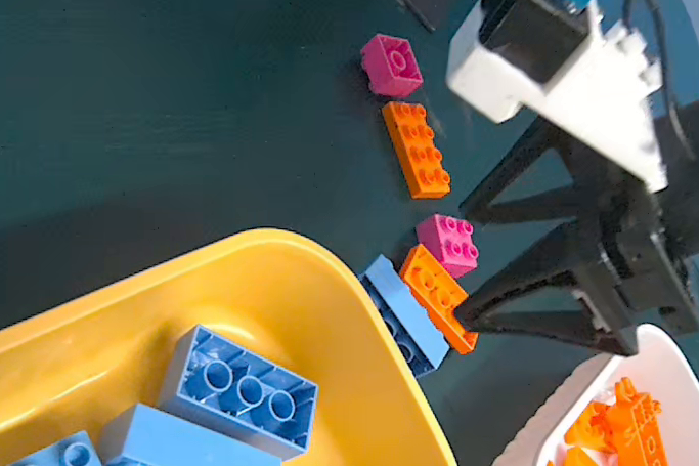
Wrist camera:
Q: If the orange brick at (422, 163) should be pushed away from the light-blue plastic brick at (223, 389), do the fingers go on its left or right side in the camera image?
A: left
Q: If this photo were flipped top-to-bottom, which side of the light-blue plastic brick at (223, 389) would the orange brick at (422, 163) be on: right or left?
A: right
